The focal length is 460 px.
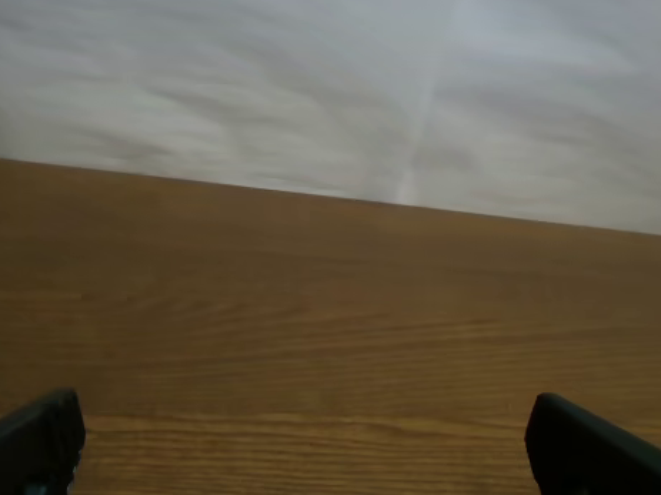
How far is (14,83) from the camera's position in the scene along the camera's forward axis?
51.4 cm

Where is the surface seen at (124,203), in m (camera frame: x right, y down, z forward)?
(-0.238, -0.051, 0.520)

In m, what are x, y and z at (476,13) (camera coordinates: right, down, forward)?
(0.174, -0.282, 0.569)

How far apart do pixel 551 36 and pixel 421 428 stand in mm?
523

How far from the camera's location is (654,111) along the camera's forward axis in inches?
26.90

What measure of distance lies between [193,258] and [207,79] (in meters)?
0.239

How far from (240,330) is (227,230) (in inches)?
6.73

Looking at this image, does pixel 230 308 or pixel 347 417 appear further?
pixel 230 308

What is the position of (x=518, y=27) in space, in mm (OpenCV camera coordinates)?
(232, -272, 587)

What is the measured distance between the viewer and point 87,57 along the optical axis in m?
0.516

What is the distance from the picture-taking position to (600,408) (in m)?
0.391

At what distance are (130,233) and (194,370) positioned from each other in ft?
0.674

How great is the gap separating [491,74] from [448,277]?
11.03 inches

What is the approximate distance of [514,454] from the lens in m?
0.326

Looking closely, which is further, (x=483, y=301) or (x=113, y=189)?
(x=113, y=189)

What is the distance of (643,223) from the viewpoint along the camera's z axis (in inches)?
31.10

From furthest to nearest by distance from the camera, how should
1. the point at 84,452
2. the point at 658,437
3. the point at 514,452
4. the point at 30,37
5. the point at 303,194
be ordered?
the point at 303,194 → the point at 30,37 → the point at 658,437 → the point at 514,452 → the point at 84,452

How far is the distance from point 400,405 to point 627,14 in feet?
1.902

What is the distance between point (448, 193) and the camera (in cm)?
69.5

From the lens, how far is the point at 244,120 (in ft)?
1.925

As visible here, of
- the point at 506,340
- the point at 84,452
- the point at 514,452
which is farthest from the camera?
the point at 506,340

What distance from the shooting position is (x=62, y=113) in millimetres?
540

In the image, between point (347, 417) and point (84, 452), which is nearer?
point (84, 452)
